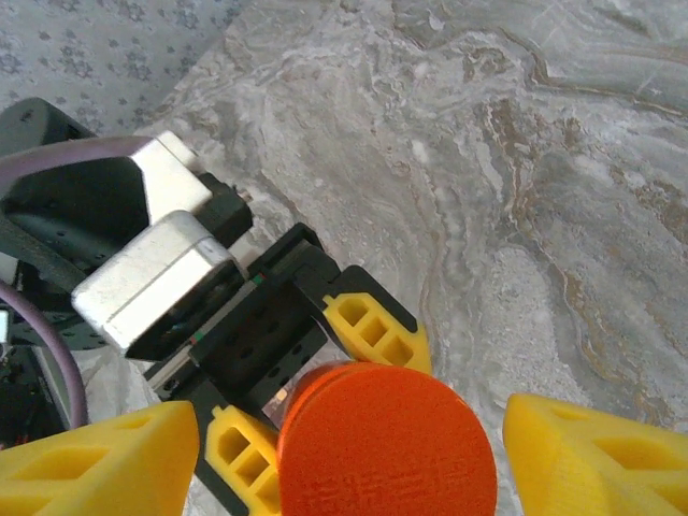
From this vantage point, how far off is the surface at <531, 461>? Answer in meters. Estimated at 0.082 meters.
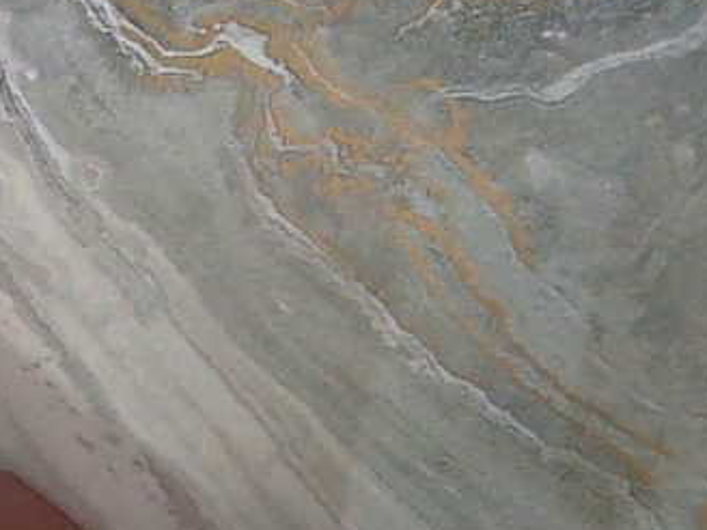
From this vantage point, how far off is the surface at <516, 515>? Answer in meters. Estimated at 0.100 meters.
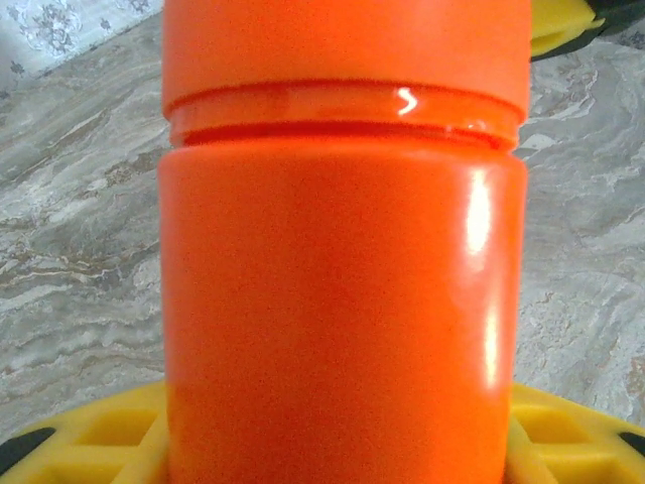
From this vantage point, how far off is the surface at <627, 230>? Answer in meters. Estimated at 0.309 meters.
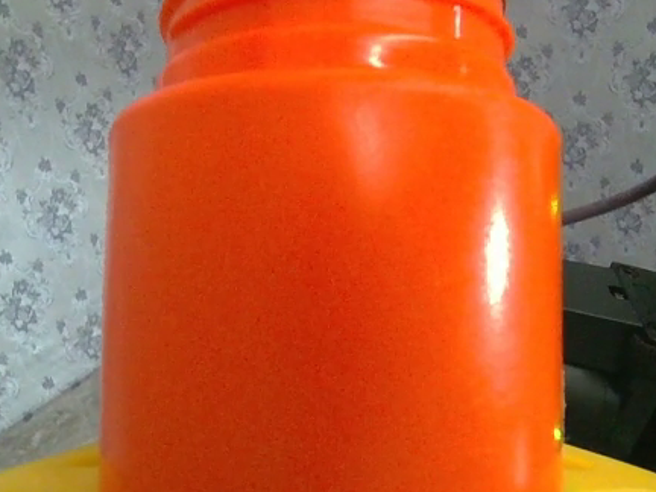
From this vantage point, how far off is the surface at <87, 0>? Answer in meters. Estimated at 0.538 meters.
